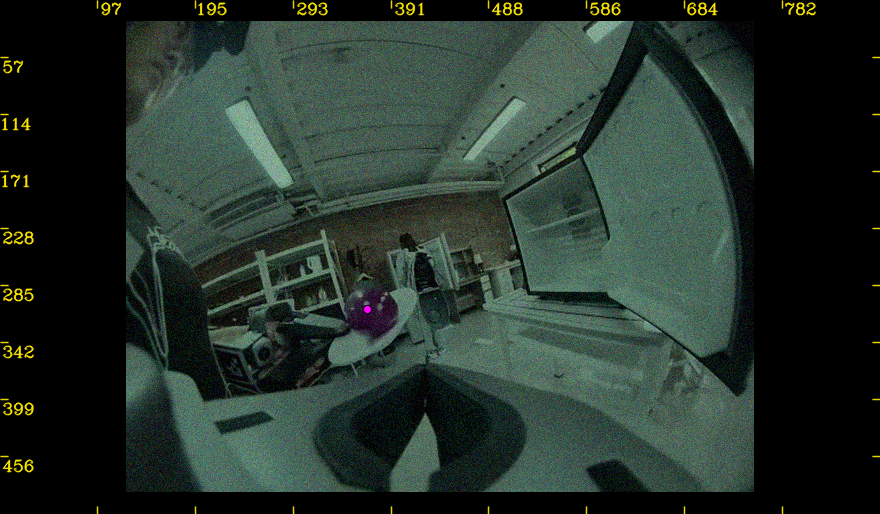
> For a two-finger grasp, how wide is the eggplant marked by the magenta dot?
Approximately 1.9 in.
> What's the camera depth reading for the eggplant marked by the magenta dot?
Approximately 5.3 in.
